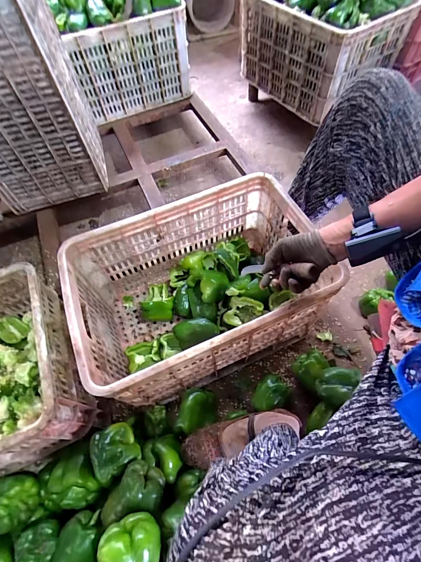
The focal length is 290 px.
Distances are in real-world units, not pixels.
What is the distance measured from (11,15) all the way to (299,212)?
0.67m

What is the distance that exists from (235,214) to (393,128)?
0.40 meters

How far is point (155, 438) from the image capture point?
0.64m

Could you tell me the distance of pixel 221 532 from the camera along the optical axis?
0.693 ft

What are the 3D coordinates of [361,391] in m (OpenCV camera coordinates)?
(0.174, 0.128, 0.331)

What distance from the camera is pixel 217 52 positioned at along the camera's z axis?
1582mm

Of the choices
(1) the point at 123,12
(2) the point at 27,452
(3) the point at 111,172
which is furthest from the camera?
(3) the point at 111,172

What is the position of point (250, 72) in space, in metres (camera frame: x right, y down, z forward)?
(0.164, -0.859, 1.182)

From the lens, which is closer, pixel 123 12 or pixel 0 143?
pixel 0 143

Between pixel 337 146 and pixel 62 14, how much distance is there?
0.93 m

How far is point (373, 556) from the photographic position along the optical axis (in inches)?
8.38

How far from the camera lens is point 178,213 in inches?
26.35

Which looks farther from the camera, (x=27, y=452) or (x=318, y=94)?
(x=318, y=94)

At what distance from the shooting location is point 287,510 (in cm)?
22.6

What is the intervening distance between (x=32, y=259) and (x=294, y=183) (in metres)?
0.86

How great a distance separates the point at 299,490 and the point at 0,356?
63.1cm

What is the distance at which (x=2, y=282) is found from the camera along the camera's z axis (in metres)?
0.61

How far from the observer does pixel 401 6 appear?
0.88 m

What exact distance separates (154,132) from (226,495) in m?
1.27

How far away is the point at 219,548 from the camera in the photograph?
20.3 centimetres

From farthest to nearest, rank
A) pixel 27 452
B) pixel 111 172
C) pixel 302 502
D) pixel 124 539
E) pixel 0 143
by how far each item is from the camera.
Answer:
pixel 111 172
pixel 0 143
pixel 27 452
pixel 124 539
pixel 302 502

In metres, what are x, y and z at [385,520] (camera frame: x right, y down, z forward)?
(0.141, 0.192, 0.231)
